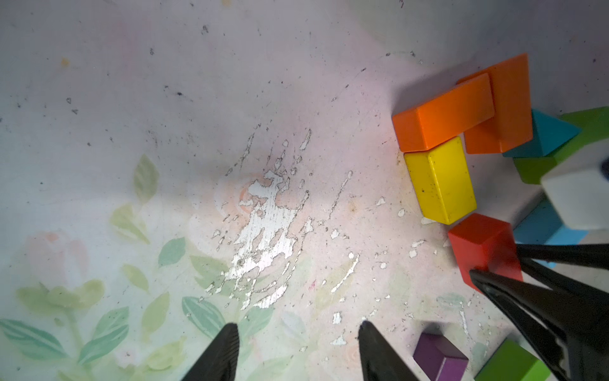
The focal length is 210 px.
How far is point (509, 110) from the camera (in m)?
0.158
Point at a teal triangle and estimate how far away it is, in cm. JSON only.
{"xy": [550, 131], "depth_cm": 16.7}
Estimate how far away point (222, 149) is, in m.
0.157
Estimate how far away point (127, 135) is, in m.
0.145
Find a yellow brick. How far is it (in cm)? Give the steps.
Pixel: (438, 178)
Edge pixels: (432, 148), (456, 220)
Size in the image = √((456 − 432)² + (220 − 148)²) = 76 px
Actual size ≈ 5.8 cm
Distance from the camera = focal length × actual size ÷ size in the image = 210 × 5.8 ÷ 76 = 16.0 cm
